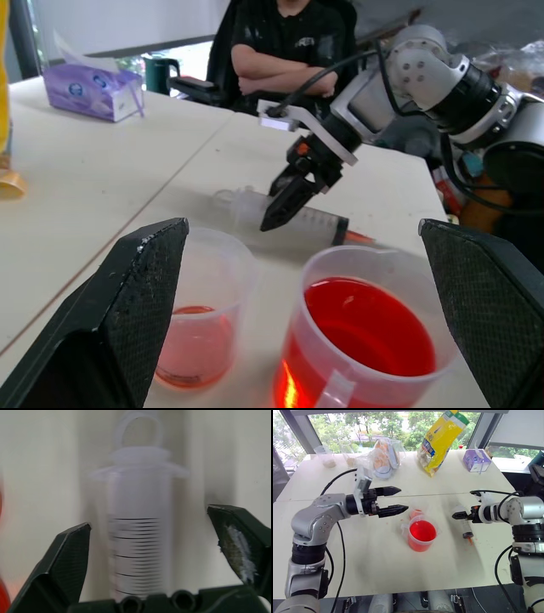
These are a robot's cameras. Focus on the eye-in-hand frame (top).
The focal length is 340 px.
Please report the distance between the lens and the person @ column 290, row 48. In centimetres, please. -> 105.1 cm
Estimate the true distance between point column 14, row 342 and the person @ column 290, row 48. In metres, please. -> 1.040 m
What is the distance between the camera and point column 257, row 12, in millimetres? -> 1038 mm
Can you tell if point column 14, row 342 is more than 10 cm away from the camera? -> yes
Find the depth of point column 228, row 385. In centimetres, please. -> 24.2 cm
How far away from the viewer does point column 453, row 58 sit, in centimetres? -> 30.2 cm
